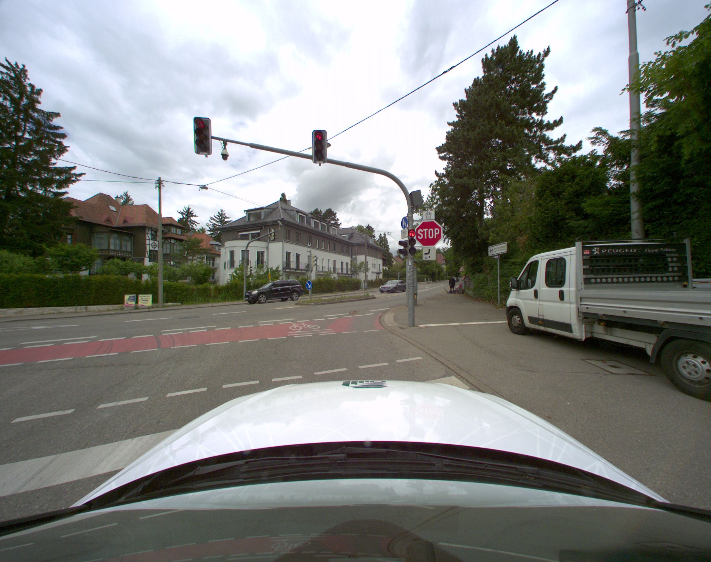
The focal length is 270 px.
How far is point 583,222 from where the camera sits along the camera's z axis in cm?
808

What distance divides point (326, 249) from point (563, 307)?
42137 mm

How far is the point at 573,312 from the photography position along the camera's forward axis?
17.2 feet

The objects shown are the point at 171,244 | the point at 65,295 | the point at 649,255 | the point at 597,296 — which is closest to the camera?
the point at 597,296

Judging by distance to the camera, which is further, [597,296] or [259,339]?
[259,339]

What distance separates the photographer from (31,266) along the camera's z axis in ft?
74.8

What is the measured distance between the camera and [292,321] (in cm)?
1011

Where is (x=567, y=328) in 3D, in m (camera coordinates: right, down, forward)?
(4.24, 1.00, 5.46)

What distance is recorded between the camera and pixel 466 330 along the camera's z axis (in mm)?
7971

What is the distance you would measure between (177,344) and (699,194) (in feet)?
41.0

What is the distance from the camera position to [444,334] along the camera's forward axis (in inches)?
329

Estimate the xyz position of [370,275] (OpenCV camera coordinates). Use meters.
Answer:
(2.25, -1.00, 62.06)

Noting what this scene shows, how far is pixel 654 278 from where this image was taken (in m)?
5.17

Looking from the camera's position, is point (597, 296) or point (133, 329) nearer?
point (597, 296)

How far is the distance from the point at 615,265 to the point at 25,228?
4411cm

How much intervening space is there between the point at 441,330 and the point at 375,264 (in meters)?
57.9

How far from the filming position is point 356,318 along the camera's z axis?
10987 mm

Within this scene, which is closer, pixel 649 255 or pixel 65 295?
pixel 649 255

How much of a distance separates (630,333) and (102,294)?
92.6 ft

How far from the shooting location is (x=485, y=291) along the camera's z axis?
1625 centimetres

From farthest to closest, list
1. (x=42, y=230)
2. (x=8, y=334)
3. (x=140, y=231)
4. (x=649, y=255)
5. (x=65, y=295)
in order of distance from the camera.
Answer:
(x=140, y=231)
(x=42, y=230)
(x=65, y=295)
(x=8, y=334)
(x=649, y=255)

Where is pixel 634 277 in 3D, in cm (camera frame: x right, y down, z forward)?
(534, -4, 518)

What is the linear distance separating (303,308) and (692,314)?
1427 cm
